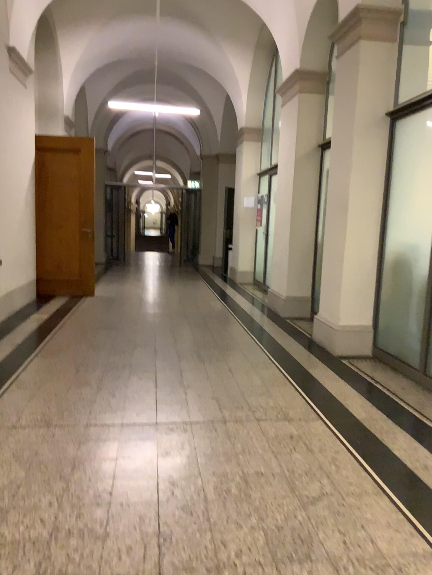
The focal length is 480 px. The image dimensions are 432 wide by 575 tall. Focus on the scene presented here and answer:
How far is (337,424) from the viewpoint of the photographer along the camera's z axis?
2.85m

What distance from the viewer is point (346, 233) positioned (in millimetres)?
4434

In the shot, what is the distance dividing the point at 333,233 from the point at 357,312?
2.62 ft

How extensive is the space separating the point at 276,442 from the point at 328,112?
3.38 meters

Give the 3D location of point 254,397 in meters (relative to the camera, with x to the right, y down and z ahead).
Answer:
(0.27, 0.79, 3.24)

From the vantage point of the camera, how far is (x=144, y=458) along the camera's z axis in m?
2.34

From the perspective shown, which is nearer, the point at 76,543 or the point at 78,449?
the point at 76,543

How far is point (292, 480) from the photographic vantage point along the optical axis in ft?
7.23

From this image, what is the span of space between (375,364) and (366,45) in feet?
9.13

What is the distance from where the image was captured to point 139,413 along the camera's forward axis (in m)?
2.88

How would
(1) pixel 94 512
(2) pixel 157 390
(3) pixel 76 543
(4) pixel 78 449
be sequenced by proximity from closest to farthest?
(3) pixel 76 543 → (1) pixel 94 512 → (4) pixel 78 449 → (2) pixel 157 390

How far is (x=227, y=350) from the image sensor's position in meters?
4.37

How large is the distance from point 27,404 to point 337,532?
1994 millimetres

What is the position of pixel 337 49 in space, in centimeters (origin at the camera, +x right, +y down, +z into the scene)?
(116, -220, 453)

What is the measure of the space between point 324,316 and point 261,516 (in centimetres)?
302

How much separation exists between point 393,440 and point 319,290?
2391 millimetres

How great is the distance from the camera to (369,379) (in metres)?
3.72

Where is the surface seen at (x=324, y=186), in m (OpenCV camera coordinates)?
(1.10, -0.96, 4.83)

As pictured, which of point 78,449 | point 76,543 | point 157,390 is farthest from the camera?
point 157,390

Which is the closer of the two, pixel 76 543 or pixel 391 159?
pixel 76 543

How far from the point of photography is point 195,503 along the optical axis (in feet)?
6.55

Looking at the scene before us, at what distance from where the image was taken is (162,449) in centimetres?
244
